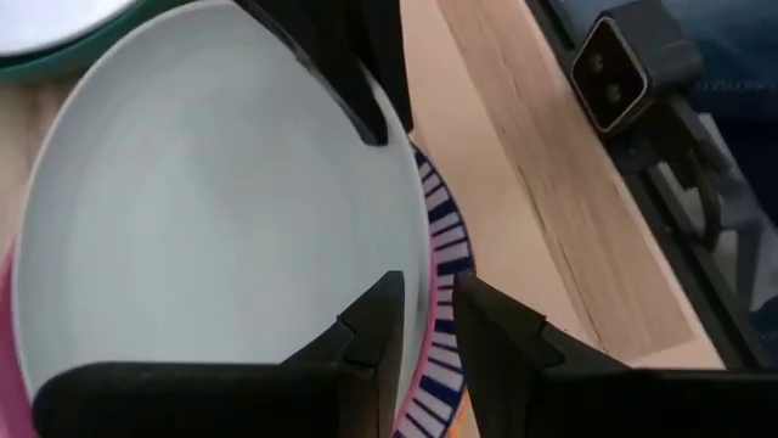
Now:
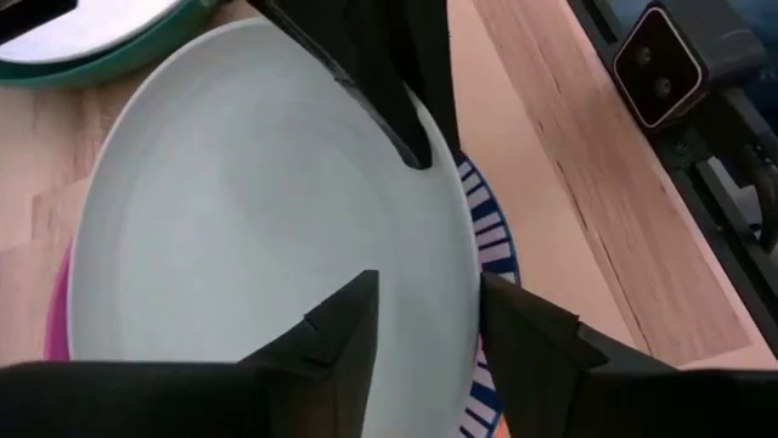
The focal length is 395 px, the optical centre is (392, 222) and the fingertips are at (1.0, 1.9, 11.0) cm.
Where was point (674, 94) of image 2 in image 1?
[624, 100]
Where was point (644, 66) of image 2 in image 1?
[598, 72]
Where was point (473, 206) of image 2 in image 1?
[431, 206]
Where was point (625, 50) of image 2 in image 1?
[581, 56]
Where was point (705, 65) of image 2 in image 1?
[649, 72]
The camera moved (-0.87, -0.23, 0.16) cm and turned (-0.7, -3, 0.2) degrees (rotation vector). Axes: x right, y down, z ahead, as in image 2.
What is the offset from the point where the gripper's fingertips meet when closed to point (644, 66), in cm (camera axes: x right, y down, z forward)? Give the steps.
In image 1: (598, 72)
Lens distortion: small, but there's too little parallax to triangulate reliably
Depth by eye ≈ 18.5 cm
Right of the camera ≈ 12.0 cm
Down from the camera ≈ -7.4 cm
From the fingertips = (right, down, depth) - fingertips = (12.0, -7.4, 18.5) - (1.0, 1.9, 11.0) = (11.0, -9.3, 7.5) cm
Would the fingertips close on that exact spot? no
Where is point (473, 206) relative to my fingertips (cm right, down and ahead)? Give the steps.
In image 1: (431, 206)
Lens distortion: small
Corrected for the turn = (431, 206) rotated by (0.7, 3, -0.2) degrees = (452, 201)
Disparity in x = 452 - 473 = -21 px
Pixels from centre = 452 - 392 = 60 px
Depth = (focal length · move right - pixels from centre · move ahead) / disparity = (395 · (-0.87) - 60 · 0.16) / (-21) = (-343.65 - 9.6) / (-21) = -353.25 / (-21) = 16.8 cm
Right of the camera = (x - centre x) · depth / focal length = (473 - 392) · 16.8 / 395 = 3.4 cm
Down from the camera = (y - centre y) · depth / focal length = (206 - 222) · 16.8 / 395 = -0.7 cm
From the fingertips = (right, down, depth) - fingertips = (3.4, -0.7, 16.8) - (1.0, 1.9, 11.0) = (2.4, -2.6, 5.8) cm
Would the fingertips close on that exact spot? no
